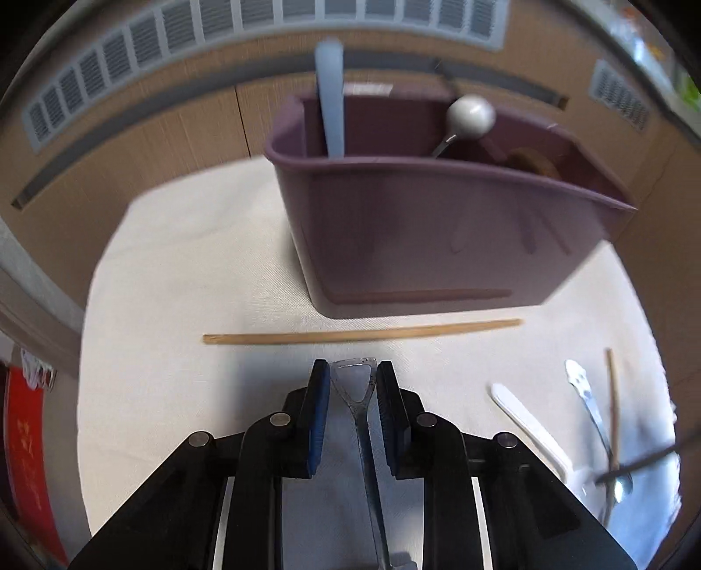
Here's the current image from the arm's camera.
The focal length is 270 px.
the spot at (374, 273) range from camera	11.9cm
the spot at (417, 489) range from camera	10.8cm
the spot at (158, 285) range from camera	16.9cm
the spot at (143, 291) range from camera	16.6cm
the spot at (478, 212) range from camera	8.6cm
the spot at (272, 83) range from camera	19.5cm
